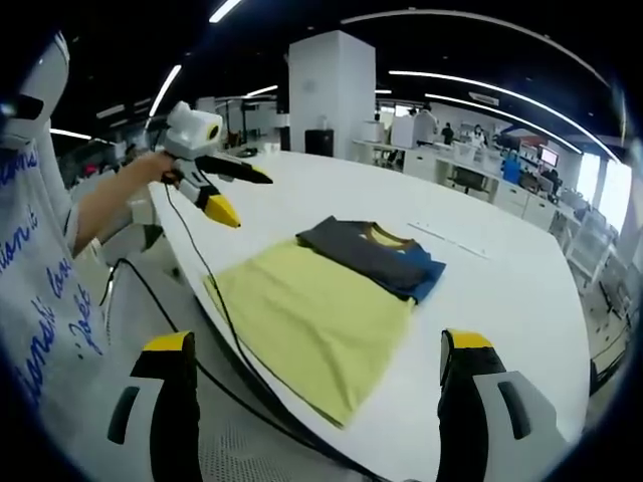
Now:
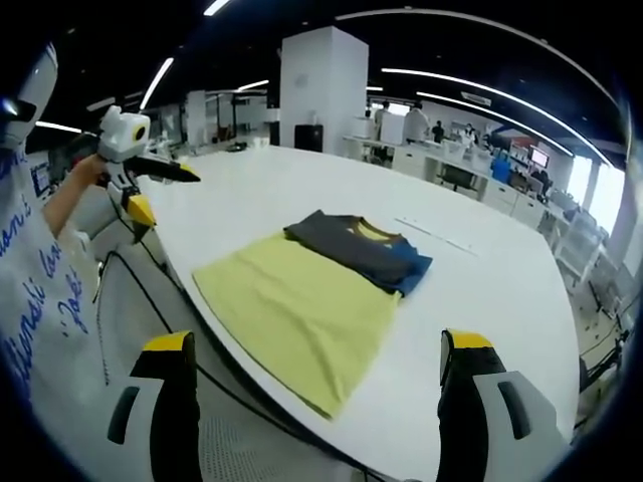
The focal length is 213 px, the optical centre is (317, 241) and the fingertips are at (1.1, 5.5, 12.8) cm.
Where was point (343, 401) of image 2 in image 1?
[354, 410]
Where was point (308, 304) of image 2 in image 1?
[320, 312]
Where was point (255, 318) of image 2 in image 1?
[267, 326]
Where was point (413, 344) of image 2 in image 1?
[426, 352]
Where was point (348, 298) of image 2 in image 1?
[361, 306]
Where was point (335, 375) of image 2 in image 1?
[347, 383]
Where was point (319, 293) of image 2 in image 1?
[332, 301]
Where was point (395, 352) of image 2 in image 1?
[408, 360]
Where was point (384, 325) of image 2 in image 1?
[397, 333]
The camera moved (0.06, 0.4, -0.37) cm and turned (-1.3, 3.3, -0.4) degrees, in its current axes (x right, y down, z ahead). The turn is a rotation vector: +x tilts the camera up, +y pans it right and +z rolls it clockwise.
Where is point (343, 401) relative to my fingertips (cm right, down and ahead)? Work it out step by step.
In image 1: (354, 410)
Lens distortion: too large to triangulate
Depth ≈ 20.7 cm
Right of the camera ≈ 3.2 cm
Down from the camera ≈ 19.9 cm
From the fingertips = (right, down, depth) - fingertips = (3.2, 19.9, 20.7) - (1.1, 5.5, 12.8) = (2.1, 14.4, 7.9) cm
Is that point where the fingertips would close? no
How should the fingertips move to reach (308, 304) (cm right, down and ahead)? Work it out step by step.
In image 1: (320, 312)
Lens distortion: small
With the camera's turn undone = (320, 312) rotated by (1.3, -3.3, 0.4) degrees = (307, 307)
Parallax in y = 307 - 304 = 3 px, too small to triangulate
Depth ≈ 34.3 cm
Right of the camera ≈ -1.5 cm
Down from the camera ≈ 10.5 cm
From the fingertips = (right, down, depth) - fingertips = (-1.5, 10.5, 34.3) - (1.1, 5.5, 12.8) = (-2.6, 5.0, 21.5) cm
Is that point where the fingertips would close? no
